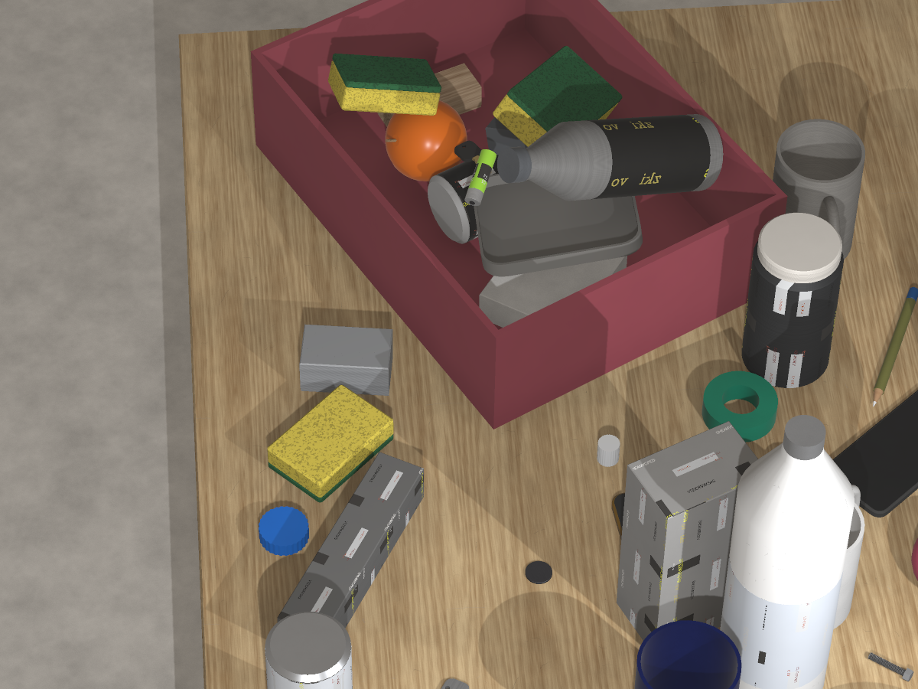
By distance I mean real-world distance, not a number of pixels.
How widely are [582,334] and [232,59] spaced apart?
20.31 inches

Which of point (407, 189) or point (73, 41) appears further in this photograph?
point (73, 41)

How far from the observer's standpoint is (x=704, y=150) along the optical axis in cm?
277.4

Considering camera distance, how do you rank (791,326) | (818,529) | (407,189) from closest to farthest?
(818,529) → (791,326) → (407,189)

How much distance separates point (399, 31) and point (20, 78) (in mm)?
1196

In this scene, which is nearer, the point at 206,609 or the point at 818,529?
the point at 818,529

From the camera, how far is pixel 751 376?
108.53 inches

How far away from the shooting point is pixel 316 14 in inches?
162.23

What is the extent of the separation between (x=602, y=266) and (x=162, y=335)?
1.063m

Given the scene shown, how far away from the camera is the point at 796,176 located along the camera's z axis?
9.119 ft

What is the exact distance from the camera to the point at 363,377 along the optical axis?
9.006 ft

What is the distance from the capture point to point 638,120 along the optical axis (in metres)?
2.753

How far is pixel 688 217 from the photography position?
289.8 cm

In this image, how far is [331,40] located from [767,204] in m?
0.441

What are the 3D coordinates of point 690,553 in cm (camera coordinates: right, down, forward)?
(18.1, 16.3, 250.3)

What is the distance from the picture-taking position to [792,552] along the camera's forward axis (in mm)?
2382

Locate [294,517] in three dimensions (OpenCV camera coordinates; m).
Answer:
(-0.136, 0.144, 2.660)
